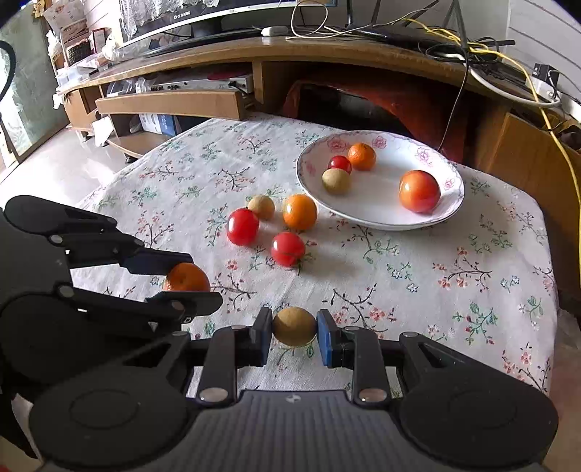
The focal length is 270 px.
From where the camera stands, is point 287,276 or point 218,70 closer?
point 287,276

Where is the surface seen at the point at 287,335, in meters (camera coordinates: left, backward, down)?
(0.003, -0.132, 0.042)

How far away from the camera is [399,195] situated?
9.79 inches

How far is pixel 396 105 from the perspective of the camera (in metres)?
0.370

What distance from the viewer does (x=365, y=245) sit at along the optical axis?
24.0 centimetres

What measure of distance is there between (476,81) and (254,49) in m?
0.333

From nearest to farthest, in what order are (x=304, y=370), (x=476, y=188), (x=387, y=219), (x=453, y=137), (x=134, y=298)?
(x=304, y=370) < (x=134, y=298) < (x=387, y=219) < (x=476, y=188) < (x=453, y=137)

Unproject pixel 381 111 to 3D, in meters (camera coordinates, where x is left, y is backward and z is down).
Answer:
(-0.156, -0.413, -0.248)

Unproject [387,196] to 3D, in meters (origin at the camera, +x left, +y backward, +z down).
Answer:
(-0.100, -0.270, -0.059)

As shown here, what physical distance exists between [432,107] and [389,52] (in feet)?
0.562

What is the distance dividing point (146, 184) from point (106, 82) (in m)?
0.552

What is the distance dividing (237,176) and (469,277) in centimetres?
27.8

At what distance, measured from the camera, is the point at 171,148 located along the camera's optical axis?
1.231ft

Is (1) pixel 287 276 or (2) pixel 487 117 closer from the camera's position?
(1) pixel 287 276

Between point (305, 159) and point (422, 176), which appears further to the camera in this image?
point (305, 159)

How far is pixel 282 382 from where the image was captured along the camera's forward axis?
167mm

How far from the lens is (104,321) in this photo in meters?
0.093

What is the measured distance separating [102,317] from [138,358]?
0.141 feet

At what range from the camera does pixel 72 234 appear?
0.113m

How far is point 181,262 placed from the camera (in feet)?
0.586

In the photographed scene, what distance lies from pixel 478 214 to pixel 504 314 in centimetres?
12.9

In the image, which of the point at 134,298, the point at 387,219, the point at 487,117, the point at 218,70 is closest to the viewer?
the point at 134,298

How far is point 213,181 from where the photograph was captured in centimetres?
31.4
